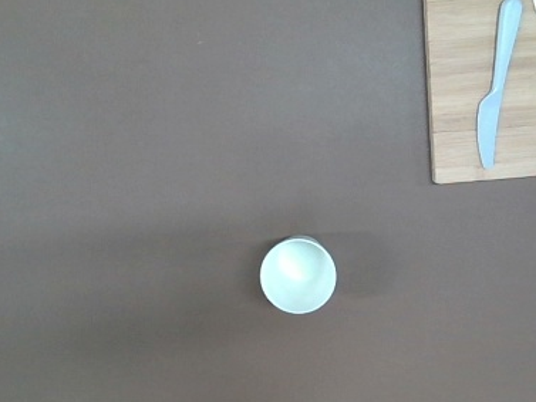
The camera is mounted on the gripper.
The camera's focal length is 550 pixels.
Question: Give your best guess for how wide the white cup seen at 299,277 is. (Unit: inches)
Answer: 3.0 inches

